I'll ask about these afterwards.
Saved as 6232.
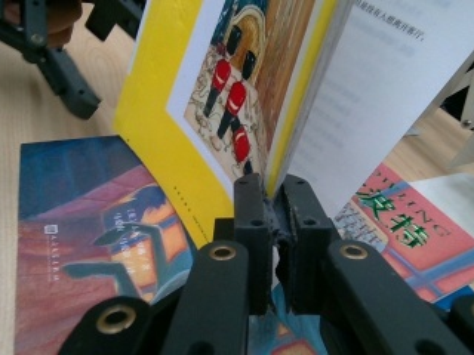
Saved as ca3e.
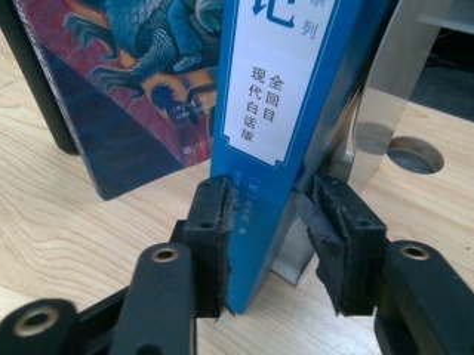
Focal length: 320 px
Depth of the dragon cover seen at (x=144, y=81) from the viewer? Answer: It's about 0.207 m away.
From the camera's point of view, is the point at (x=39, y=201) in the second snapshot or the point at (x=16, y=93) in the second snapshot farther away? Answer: Looks like the point at (x=16, y=93) in the second snapshot.
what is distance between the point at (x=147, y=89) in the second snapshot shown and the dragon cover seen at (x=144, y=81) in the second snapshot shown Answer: Just about 0.006 m.
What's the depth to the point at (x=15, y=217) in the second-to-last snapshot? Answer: Close to 0.207 m.
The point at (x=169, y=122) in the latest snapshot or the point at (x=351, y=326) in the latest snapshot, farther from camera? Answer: The farther one is the point at (x=169, y=122) in the latest snapshot.
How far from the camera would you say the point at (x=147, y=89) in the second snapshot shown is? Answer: Roughly 0.211 m from the viewpoint.
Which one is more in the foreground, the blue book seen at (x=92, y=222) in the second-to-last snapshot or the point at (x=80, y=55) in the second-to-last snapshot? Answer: I'd say the blue book seen at (x=92, y=222) in the second-to-last snapshot.
